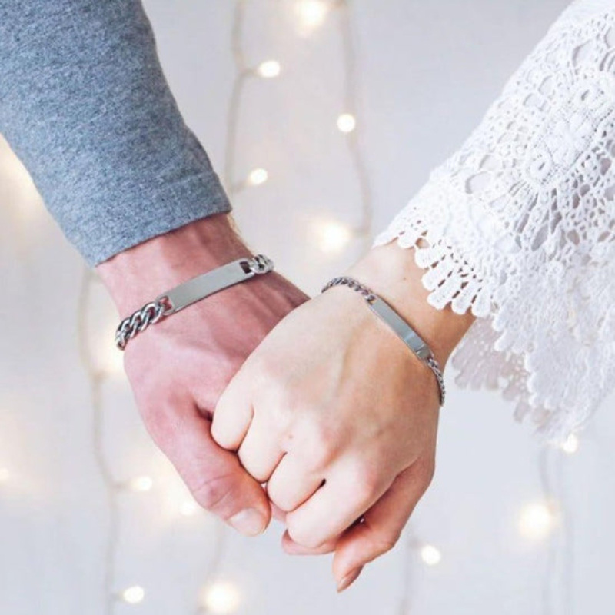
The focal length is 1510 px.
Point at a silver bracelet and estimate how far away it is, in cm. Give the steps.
Location: (191, 294)
Edge pixels: (115, 333), (266, 257)
Apparent size = sqrt((266 - 115)**2 + (333 - 257)**2) = 169 px
True size ~ 7.2 cm
Depth = focal length * true size / apparent size = 1510 * 7.2 / 169 = 64.3 cm
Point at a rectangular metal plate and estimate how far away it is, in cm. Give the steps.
Location: (207, 284)
Edge pixels: (159, 298), (250, 270)
Apparent size = sqrt((250 - 159)**2 + (298 - 270)**2) = 95 px
True size ~ 4.1 cm
Depth = focal length * true size / apparent size = 1510 * 4.1 / 95 = 65.2 cm
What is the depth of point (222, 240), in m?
0.669
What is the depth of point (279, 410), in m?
0.582
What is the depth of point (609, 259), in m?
0.619
